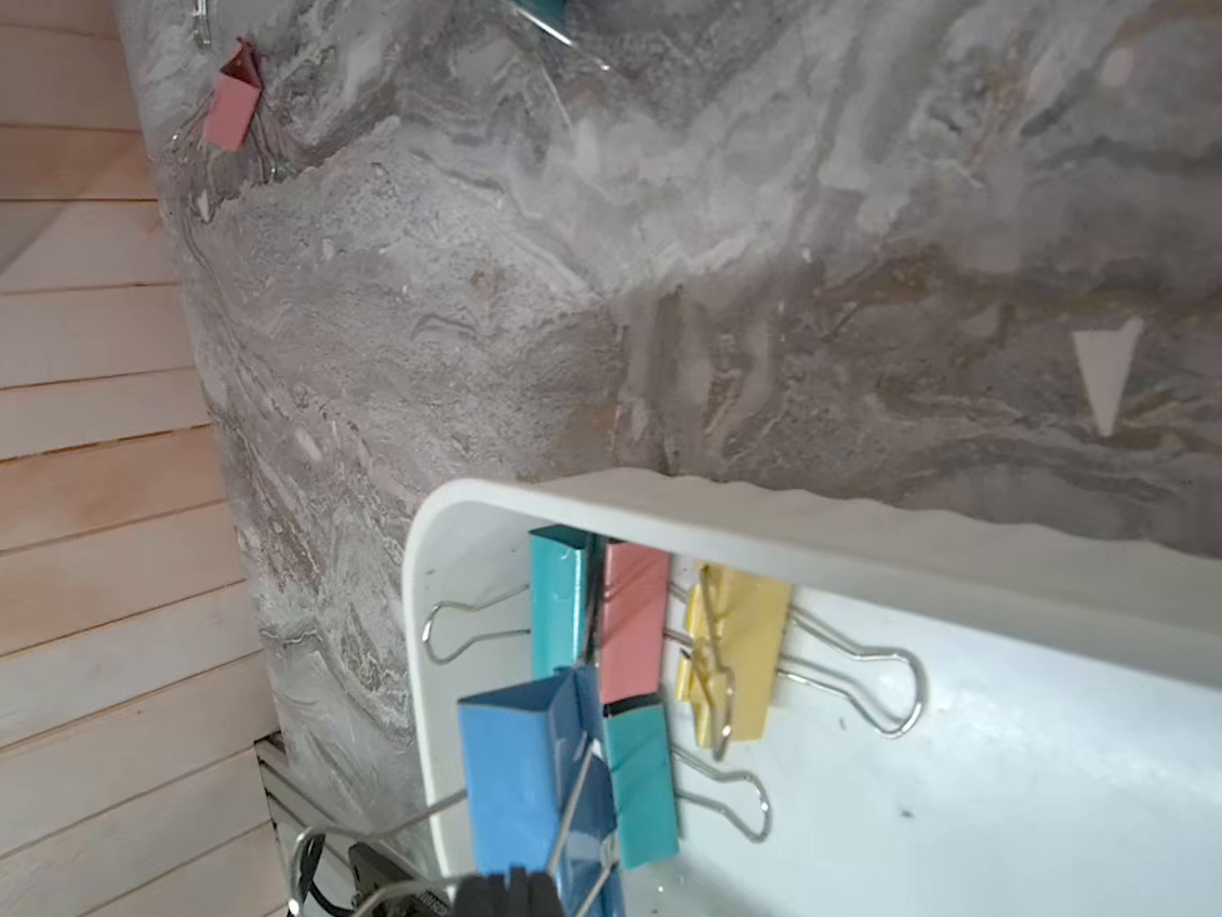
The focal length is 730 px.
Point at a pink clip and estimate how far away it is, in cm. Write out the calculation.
Pixel: (239, 84)
Opposite edges: (217, 146), (253, 47)
Span in the image = √((253 - 217)² + (146 - 47)²) = 105 px
True span ≈ 5.5 cm
Depth = focal length · true span / span in the image = 730 · 5.5 / 105 = 38.2 cm
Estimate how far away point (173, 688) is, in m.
0.633
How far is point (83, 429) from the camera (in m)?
0.595
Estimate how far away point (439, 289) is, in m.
0.289
